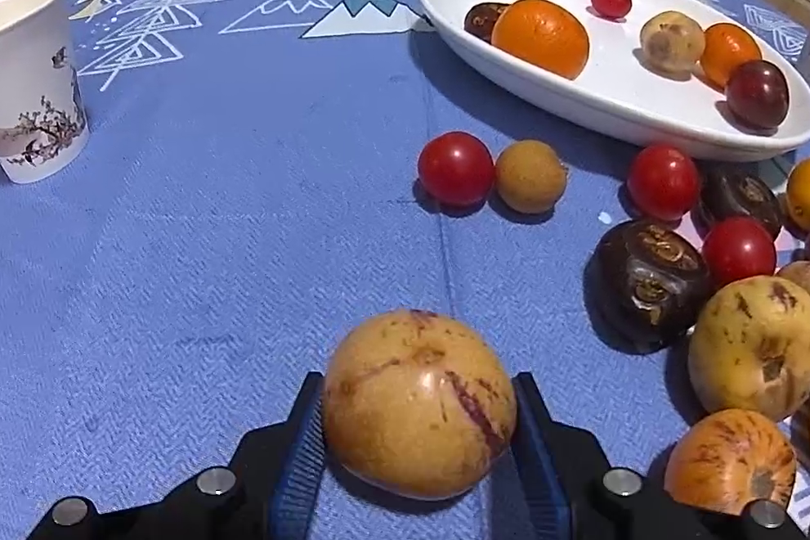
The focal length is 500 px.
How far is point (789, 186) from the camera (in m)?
0.19
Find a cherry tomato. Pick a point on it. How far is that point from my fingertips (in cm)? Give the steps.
Where the fingertips would meet: pixel (416, 393), depth ≈ 13.1 cm
Cherry tomato: pixel (454, 168), depth ≈ 17.2 cm
Ahead = object depth - fingertip depth = 17.2 - 13.1 = 4.1 cm
Right of the fingertips ≈ 1.3 cm
Down from the fingertips ≈ -6.7 cm
Total distance = √(ahead² + right² + down²) = √(4.1² + 1.3² + (-6.7)²) = 8.0 cm
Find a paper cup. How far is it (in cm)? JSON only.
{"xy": [18, 57], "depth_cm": 15.0}
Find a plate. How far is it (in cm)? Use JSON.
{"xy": [586, 101], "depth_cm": 18.6}
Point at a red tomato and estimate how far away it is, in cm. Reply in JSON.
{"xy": [736, 249], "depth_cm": 14.7}
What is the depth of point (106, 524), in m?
0.07
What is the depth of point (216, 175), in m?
0.20
